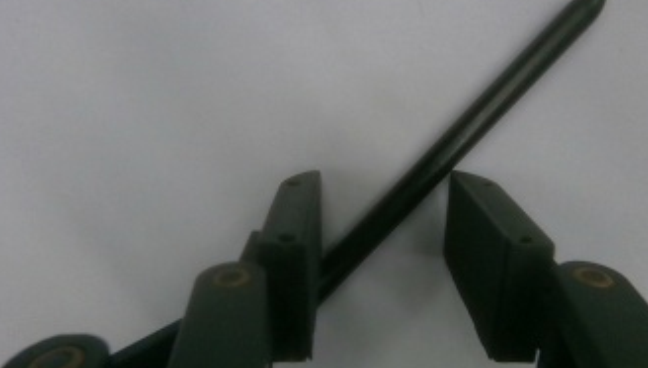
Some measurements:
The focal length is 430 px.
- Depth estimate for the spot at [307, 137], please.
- 11.2 centimetres
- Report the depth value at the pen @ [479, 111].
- 10.4 centimetres
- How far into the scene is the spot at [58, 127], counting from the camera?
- 11.5 centimetres
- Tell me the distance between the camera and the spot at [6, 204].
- 12.0 centimetres
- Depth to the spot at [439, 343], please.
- 11.8 centimetres
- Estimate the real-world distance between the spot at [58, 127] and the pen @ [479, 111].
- 10.9 centimetres
